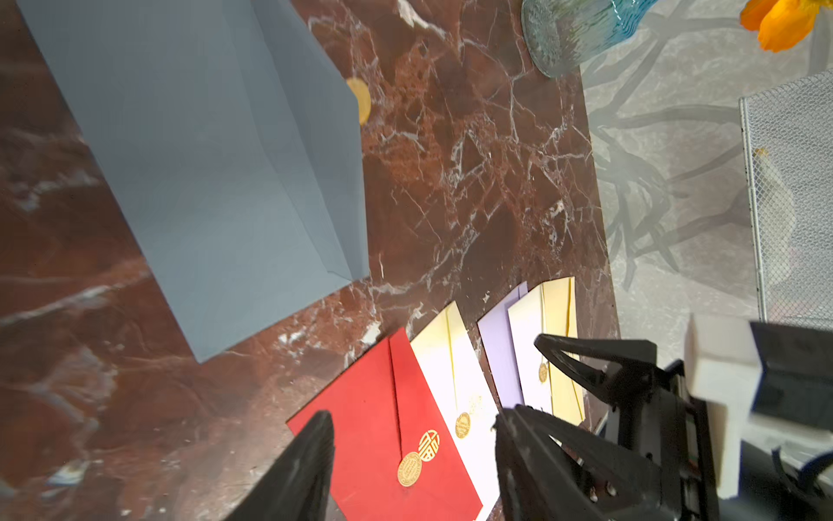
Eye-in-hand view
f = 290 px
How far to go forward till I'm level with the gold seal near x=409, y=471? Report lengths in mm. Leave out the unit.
92
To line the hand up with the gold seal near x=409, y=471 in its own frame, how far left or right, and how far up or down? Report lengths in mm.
left by 5, down by 191
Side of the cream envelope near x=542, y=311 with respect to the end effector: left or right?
right
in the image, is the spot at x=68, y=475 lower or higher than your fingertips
lower
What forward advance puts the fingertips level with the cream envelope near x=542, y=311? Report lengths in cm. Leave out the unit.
28.1
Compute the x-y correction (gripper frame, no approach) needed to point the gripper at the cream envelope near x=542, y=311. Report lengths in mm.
right by 185, down by 165
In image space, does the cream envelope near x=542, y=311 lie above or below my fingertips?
above
